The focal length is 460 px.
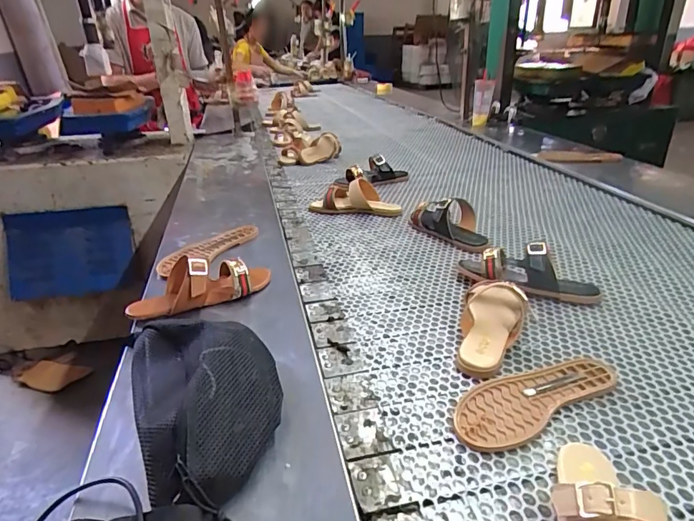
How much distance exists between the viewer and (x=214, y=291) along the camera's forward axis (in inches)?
28.11

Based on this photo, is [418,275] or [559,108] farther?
[559,108]

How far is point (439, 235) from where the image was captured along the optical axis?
3.204ft

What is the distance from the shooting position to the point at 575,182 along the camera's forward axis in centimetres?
127.8

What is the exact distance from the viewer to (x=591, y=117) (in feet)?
6.782

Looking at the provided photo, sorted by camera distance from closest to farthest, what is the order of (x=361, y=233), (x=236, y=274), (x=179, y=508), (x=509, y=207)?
(x=179, y=508) < (x=236, y=274) < (x=361, y=233) < (x=509, y=207)

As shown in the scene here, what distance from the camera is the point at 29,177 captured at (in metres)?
1.592

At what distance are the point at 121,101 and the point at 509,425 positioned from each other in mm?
1702

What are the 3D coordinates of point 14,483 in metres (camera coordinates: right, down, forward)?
(-0.960, 0.644, 1.323)

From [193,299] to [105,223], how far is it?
123.1 cm

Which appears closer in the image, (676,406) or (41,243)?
(676,406)

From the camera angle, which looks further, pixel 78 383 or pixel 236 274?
pixel 78 383

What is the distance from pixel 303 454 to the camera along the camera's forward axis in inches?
17.61

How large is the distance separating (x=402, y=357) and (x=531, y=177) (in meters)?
0.927

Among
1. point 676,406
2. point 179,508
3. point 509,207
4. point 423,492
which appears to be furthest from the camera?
point 509,207

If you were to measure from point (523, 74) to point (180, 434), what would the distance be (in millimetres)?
2191

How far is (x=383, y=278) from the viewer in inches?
32.72

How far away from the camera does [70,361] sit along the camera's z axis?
5.942 ft

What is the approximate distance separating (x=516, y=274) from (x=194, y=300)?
526 mm

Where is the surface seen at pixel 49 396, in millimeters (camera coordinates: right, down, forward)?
(-1065, 487, 1635)

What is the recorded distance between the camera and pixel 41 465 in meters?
1.372

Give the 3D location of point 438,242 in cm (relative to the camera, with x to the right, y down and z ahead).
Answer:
(19.0, -3.8, 95.5)

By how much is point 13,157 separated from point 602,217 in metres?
1.889
